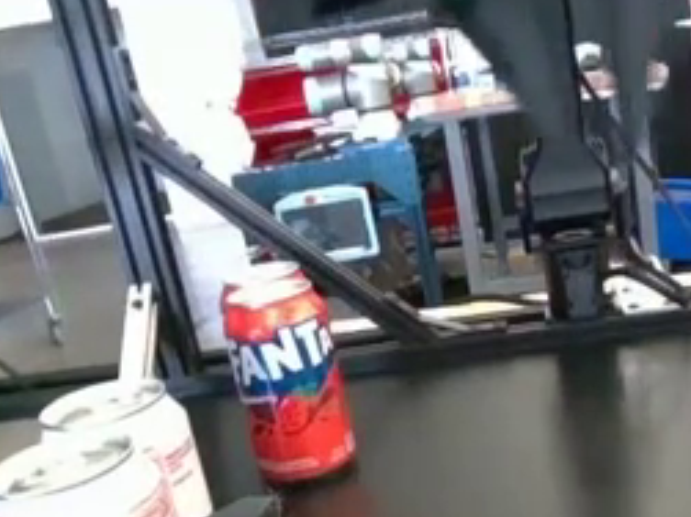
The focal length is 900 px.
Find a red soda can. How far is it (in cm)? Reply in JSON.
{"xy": [279, 314], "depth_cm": 53.7}
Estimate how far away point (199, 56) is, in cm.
352.2
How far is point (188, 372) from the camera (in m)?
0.80
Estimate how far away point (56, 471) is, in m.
0.33
